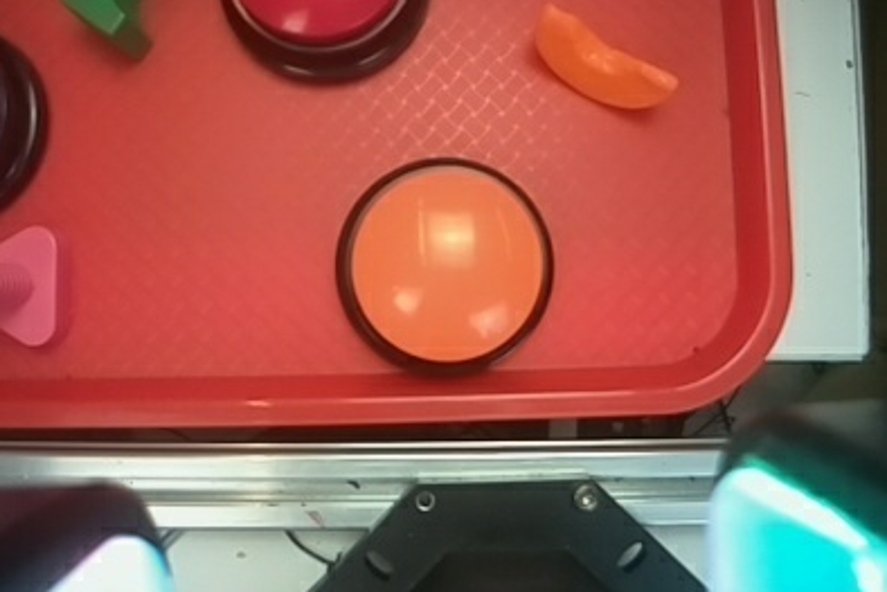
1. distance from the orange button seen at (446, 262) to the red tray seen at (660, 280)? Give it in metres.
0.099 metres
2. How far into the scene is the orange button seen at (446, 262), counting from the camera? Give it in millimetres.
280 millimetres
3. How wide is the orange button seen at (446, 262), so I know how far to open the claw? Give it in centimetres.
8.2 centimetres
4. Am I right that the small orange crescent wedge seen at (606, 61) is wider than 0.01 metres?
Yes
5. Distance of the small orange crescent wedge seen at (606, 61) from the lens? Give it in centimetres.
30.0 centimetres
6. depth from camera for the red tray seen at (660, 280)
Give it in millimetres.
317 millimetres
